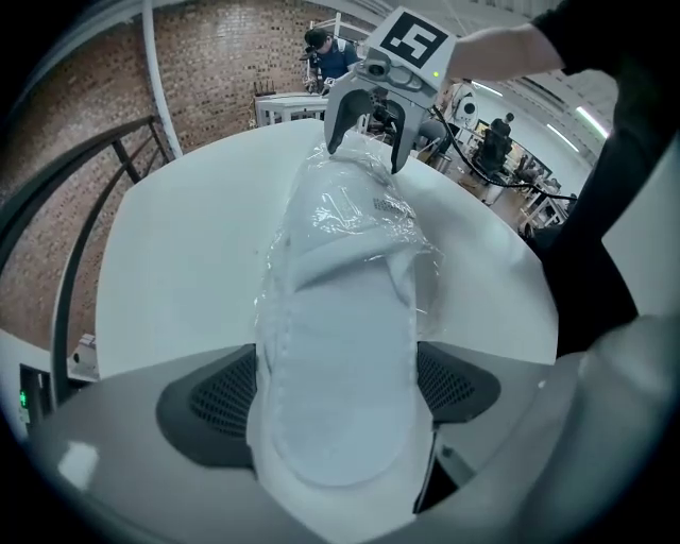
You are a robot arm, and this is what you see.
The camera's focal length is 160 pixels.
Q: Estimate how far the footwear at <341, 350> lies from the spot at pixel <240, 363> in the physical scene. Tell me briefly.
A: It's about 5 centimetres.
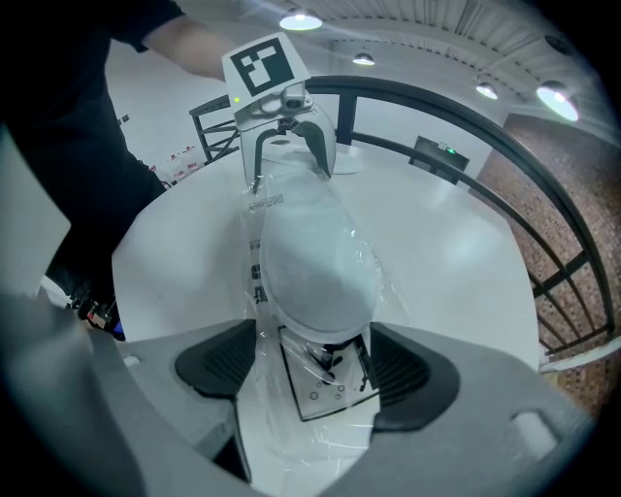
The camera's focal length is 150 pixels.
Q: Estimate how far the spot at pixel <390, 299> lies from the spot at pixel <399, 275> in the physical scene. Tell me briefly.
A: It's about 3 centimetres.
